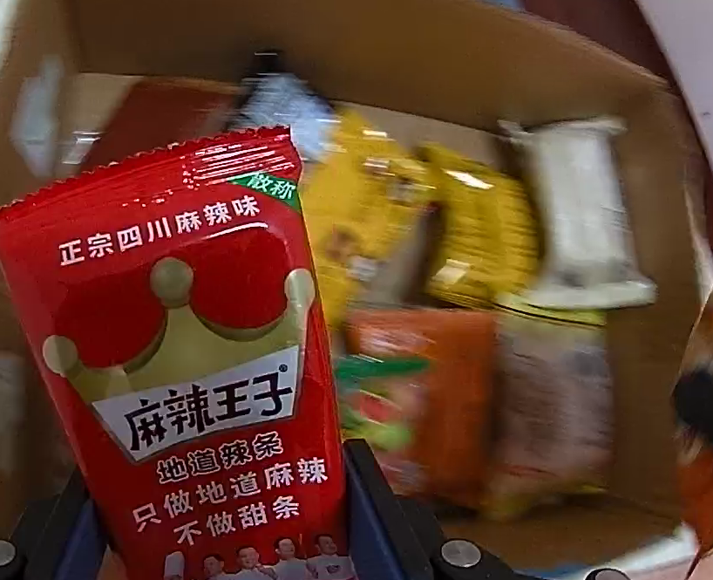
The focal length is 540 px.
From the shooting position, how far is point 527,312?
0.29 m

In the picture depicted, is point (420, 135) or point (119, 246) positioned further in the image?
point (420, 135)

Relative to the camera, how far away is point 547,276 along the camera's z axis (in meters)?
0.29

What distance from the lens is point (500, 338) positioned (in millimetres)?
278

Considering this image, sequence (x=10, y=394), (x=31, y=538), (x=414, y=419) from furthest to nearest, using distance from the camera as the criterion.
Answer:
(x=414, y=419) → (x=10, y=394) → (x=31, y=538)

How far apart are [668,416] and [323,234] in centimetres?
22.0

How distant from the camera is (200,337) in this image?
0.09 meters

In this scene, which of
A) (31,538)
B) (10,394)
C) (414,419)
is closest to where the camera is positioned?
(31,538)

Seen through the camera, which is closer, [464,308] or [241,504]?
[241,504]

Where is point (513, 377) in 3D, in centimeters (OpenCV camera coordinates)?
(8.5, 4.4, 27.4)

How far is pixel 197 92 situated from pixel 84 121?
0.06 metres

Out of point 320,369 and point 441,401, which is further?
point 441,401

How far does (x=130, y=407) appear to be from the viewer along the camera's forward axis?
0.09 meters

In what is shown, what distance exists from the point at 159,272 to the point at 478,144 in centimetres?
28.9

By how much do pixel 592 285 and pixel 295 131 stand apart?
0.18m

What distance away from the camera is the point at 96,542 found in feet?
0.27

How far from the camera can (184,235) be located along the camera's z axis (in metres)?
0.08

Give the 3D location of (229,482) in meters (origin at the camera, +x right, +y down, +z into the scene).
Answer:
(-0.022, 0.035, 0.091)

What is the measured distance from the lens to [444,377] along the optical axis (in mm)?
260

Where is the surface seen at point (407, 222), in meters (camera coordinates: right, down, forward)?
(0.030, -0.038, 0.303)

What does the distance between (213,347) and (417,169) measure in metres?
0.22

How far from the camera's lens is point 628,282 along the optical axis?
290 mm

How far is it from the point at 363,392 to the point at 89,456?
0.17 m
